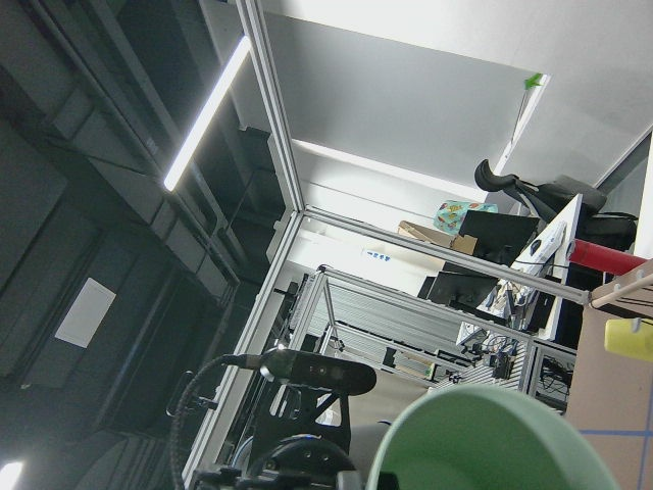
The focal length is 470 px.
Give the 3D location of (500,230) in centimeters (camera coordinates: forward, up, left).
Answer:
(221.4, 6.2, -81.7)

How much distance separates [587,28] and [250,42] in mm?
2731

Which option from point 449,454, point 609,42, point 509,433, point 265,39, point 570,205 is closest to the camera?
point 509,433

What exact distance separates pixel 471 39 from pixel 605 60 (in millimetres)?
835

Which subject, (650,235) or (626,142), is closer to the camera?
(650,235)

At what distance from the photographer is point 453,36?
10.306ft

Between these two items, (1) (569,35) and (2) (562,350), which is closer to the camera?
(2) (562,350)

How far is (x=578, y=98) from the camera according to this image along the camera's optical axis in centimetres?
328.1

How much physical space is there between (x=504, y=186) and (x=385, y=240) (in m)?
1.535

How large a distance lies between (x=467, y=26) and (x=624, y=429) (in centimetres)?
273.8

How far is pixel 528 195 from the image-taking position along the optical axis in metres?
2.694

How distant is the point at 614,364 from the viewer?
1.117 meters

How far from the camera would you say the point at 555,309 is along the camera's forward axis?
6.521 feet

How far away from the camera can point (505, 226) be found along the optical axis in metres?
2.192

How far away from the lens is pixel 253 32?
830 mm

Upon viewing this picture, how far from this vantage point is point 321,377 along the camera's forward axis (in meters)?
0.339

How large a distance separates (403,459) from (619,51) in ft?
11.262

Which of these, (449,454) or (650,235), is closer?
(449,454)

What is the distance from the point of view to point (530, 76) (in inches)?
134.68

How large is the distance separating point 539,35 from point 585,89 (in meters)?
0.560

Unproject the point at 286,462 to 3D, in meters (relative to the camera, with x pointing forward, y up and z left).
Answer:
(0.301, -0.140, 0.026)

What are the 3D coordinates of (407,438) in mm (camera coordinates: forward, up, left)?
(191, -79, -33)

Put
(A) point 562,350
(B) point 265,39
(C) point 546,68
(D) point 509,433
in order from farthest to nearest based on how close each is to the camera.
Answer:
(C) point 546,68, (A) point 562,350, (B) point 265,39, (D) point 509,433
